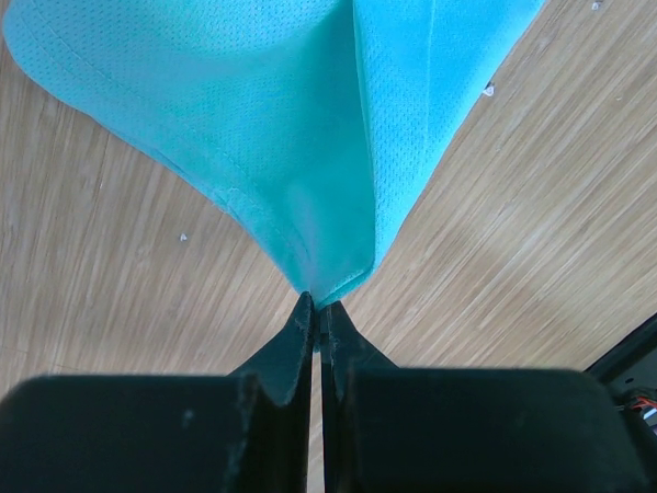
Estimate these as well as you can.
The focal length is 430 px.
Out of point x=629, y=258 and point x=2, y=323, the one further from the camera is point x=629, y=258.
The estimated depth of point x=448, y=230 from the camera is 20.8 cm.
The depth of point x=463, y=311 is 24.7 cm.
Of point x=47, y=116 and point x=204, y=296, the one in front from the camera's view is point x=47, y=116.
